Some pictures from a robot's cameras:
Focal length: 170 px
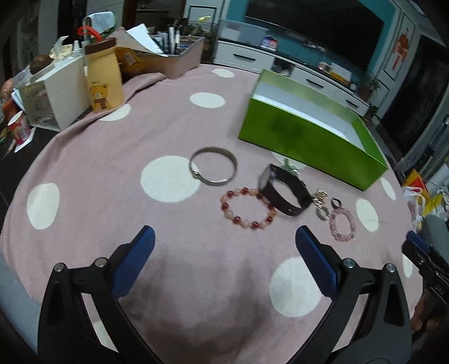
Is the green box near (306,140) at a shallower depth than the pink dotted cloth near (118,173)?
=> No.
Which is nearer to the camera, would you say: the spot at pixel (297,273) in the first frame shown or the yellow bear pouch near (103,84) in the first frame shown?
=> The spot at pixel (297,273) in the first frame shown.
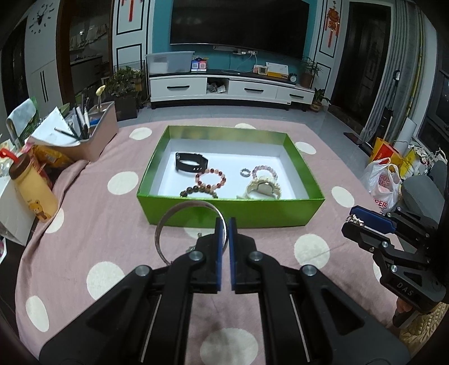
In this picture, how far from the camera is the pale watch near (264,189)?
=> Approx. 31.8 centimetres.
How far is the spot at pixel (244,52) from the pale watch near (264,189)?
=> Approx. 205.0 centimetres.
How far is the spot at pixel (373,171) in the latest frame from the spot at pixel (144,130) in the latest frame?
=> Approx. 116.4 centimetres.
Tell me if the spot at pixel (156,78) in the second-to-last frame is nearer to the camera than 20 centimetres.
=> No.
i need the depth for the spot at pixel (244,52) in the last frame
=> Approx. 167.5 centimetres.
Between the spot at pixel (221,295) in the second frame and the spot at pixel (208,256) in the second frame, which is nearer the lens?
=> The spot at pixel (208,256) in the second frame.
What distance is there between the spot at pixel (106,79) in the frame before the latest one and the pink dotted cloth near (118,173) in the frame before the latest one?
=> Approx. 18.6 centimetres.
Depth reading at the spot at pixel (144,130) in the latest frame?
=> Approx. 47.5 centimetres.
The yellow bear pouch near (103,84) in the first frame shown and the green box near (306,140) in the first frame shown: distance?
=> Approx. 35.1 centimetres.
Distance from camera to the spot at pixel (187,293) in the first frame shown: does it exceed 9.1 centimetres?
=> Yes.
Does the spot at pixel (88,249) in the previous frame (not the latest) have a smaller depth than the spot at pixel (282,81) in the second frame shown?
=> Yes.
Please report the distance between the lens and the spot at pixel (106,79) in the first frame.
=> Approx. 21.2 centimetres.
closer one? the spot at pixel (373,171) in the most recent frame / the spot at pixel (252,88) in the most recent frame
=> The spot at pixel (373,171) in the most recent frame.
